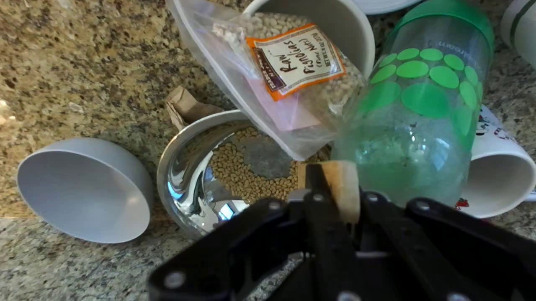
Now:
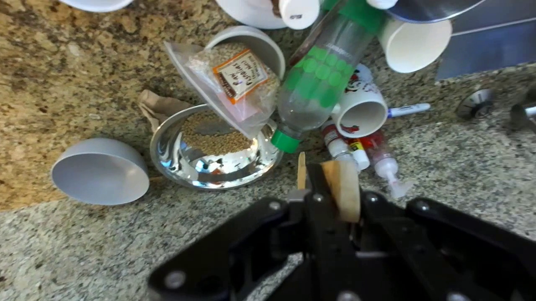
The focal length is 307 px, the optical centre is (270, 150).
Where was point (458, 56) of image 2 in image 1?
out of view
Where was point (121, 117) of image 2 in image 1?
[111, 117]
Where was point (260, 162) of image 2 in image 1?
hidden
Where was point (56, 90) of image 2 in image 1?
[31, 56]
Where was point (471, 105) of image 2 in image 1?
out of view
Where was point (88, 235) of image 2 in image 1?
[21, 279]
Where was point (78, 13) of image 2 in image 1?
out of view
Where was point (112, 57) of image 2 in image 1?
[112, 19]
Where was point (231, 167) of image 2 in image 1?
hidden
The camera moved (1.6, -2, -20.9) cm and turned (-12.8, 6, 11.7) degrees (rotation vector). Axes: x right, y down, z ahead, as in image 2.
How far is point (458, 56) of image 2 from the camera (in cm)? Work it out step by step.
Same point in image 1: out of view, so can't triangulate
Estimated depth ≈ 59.6 cm
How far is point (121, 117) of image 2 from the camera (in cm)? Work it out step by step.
Same point in image 1: (111, 117)
Lens distortion: small
With the camera's turn undone = (111, 117) rotated by (12.8, -6, -11.7) degrees = (49, 81)
Disparity in x = 49 − 121 = -72 px
Pixels from centre = 49 − 270 = -221 px
Depth = (focal length × move right − pixels from centre × move ahead) / disparity = (307 × 1.6 − (-221) × (-20.9)) / (-72) = (491.2 − 4618.9) / (-72) = -4127.7 / (-72) = 57.3 cm
